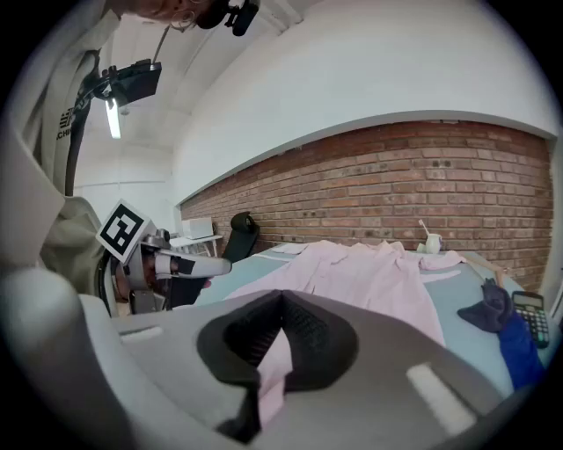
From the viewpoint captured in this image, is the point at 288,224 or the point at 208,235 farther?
the point at 208,235

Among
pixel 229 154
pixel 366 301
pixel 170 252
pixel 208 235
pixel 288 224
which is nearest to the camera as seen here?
pixel 170 252

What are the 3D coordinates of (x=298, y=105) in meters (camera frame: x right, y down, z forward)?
(0.097, -0.731, 0.648)

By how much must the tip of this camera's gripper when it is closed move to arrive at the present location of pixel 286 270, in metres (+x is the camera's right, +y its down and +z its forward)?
(0.020, 0.122, 0.384)

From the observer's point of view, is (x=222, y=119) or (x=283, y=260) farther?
(x=222, y=119)

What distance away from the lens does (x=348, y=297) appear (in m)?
0.30

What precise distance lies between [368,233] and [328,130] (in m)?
0.61

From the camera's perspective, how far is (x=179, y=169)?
2304mm

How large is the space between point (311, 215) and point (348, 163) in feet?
1.28

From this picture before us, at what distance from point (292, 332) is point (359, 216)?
74.2 centimetres

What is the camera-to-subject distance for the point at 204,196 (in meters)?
1.86

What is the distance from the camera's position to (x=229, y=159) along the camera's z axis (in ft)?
3.71

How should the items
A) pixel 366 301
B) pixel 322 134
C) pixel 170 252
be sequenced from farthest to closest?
1. pixel 322 134
2. pixel 366 301
3. pixel 170 252

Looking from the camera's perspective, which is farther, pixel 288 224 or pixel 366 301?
pixel 288 224

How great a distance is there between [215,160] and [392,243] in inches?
67.58

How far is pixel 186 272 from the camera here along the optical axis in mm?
146

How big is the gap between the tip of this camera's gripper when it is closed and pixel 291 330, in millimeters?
38

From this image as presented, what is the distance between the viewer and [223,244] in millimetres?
1649

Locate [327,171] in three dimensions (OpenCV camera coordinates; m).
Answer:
(0.275, -0.323, 0.759)

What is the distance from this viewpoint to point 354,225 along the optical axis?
2.319ft

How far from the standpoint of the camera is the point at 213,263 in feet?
0.53

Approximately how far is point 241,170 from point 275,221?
2.162 ft

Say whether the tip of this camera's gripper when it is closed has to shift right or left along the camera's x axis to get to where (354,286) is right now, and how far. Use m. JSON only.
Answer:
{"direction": "right", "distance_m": 0.215}

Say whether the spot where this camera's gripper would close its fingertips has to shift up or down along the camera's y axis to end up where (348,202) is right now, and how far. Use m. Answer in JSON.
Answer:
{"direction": "up", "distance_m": 0.178}

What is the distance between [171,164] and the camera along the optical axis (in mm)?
2824

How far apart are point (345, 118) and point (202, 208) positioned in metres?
2.17

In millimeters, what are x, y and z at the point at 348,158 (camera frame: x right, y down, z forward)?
(378, -378, 671)
